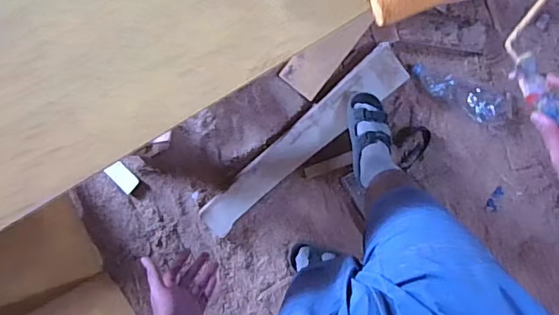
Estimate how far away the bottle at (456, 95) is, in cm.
143.1
